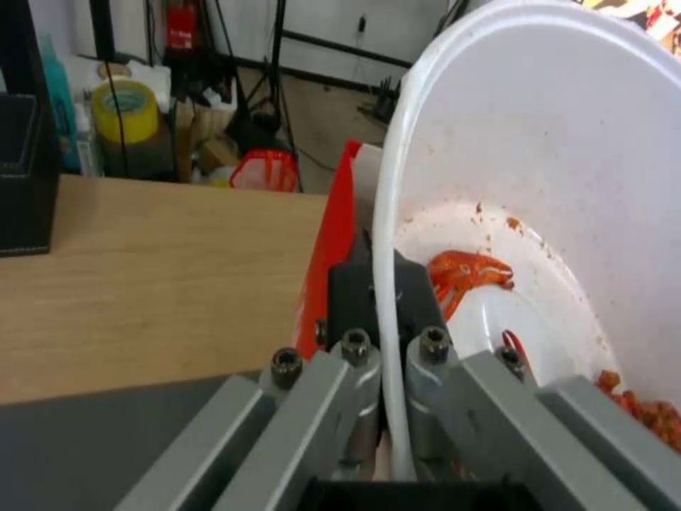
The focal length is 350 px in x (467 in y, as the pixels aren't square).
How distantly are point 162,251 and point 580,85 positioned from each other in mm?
472

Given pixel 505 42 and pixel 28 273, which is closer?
pixel 505 42

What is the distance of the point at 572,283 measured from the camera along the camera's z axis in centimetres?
23.0

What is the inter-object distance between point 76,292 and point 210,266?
15.2cm

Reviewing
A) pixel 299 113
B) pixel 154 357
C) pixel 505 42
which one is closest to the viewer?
pixel 505 42

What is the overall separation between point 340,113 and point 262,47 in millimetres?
688

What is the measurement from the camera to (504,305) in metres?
0.21

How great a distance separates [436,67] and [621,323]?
185mm

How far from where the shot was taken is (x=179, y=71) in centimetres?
188.6

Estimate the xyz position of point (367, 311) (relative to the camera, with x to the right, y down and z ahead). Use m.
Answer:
(0.009, 0.014, 0.117)

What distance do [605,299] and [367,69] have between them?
286.0cm

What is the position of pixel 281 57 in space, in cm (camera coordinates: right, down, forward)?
(-44.2, -112.9, 260.5)

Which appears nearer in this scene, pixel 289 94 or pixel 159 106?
pixel 159 106

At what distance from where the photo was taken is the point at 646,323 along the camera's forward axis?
0.21 metres

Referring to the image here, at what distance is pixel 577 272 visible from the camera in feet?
0.76

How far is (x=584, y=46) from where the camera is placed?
17.9 cm

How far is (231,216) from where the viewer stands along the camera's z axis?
1.795 feet

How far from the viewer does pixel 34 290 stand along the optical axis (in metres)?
0.39

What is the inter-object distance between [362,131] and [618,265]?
8.041 feet

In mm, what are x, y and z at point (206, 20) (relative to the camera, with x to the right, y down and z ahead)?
(-868, -1147, 2229)

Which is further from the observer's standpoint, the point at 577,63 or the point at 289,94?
the point at 289,94

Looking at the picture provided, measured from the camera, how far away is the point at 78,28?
971mm

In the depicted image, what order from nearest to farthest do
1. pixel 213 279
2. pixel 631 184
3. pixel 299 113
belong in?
pixel 631 184 → pixel 213 279 → pixel 299 113
